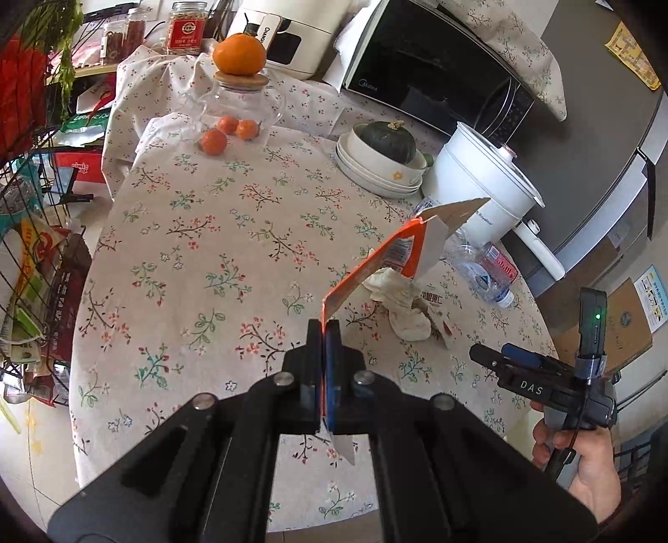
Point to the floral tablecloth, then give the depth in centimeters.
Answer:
[201,251], 24.5 centimeters

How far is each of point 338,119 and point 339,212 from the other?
27.2 centimetres

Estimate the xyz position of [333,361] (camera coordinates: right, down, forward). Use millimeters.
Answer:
(4, 36, 89)

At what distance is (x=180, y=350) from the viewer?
180 millimetres

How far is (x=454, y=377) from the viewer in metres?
0.259

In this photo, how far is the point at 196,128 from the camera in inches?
13.75

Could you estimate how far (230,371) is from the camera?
18.7cm

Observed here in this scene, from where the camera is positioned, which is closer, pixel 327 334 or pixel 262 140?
pixel 327 334

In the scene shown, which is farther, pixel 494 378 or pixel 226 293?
pixel 494 378

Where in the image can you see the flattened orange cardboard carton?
[376, 259]

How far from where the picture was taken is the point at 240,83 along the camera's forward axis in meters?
0.277

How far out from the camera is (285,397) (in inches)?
2.92

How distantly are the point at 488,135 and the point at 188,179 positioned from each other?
654 mm

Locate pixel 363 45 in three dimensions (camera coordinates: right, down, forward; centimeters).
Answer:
(7.5, -40.3, 34.5)

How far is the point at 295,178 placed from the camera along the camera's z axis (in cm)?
37.6

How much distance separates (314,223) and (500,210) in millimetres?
333

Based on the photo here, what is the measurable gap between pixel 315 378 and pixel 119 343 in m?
0.188

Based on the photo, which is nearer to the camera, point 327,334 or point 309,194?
point 327,334

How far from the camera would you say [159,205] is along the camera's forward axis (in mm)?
257
